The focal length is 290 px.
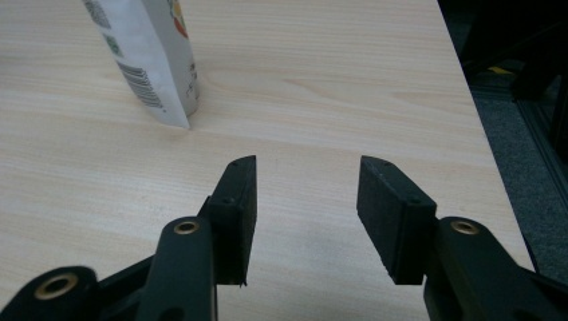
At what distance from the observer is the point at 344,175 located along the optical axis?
0.175 meters

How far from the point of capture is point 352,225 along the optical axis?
153 millimetres

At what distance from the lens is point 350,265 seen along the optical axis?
0.140m

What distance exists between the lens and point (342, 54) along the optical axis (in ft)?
0.870

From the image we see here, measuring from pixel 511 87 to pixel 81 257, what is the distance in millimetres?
1474

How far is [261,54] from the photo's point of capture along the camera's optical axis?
26.9 cm

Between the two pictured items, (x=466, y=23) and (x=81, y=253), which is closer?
(x=81, y=253)

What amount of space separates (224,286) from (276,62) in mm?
193

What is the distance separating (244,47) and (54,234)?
0.211 meters

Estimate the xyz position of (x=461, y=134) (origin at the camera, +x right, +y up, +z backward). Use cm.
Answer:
(12.0, 1.7, -19.5)

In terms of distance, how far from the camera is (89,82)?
248mm

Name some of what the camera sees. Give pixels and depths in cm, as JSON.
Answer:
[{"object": "pouch", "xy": [152, 55], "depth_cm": 16.3}]

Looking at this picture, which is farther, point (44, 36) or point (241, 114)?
point (44, 36)

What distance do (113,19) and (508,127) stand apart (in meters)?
1.268

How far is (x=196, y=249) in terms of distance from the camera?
0.198ft

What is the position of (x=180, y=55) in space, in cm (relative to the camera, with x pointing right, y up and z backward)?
(-6.4, 6.5, -18.1)

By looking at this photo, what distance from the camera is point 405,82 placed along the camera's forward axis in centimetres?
23.4
